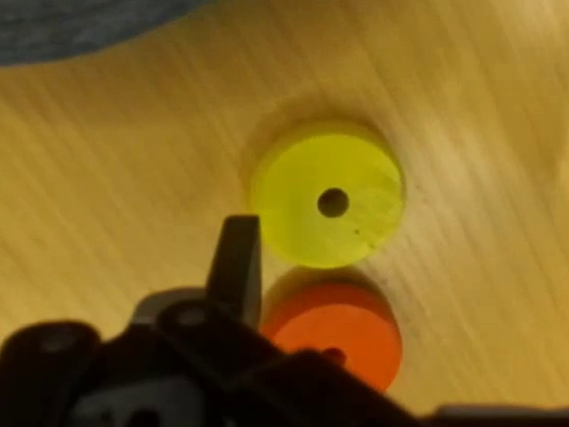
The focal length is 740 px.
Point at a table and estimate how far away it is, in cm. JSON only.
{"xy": [542, 26], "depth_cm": 17.7}
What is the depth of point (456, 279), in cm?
20.0
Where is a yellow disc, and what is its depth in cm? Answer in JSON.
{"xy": [298, 188], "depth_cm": 17.3}
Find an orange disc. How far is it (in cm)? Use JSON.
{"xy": [340, 323], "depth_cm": 18.7}
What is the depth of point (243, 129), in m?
0.18
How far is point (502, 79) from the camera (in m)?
0.18
